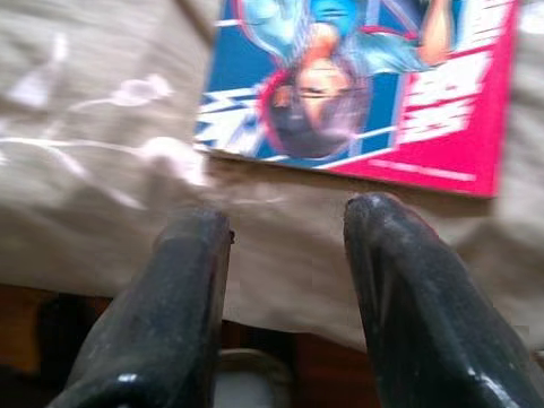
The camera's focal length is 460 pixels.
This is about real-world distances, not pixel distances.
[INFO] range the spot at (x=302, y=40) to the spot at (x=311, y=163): 0.063 m.
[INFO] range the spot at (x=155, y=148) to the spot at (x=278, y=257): 0.086 m.
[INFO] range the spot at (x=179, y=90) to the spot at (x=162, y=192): 0.055 m.
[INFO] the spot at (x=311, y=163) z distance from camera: 0.219 m.
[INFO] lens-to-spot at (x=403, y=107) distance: 0.218 m.
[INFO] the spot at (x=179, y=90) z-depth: 0.236 m.
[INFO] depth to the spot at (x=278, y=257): 0.242 m.
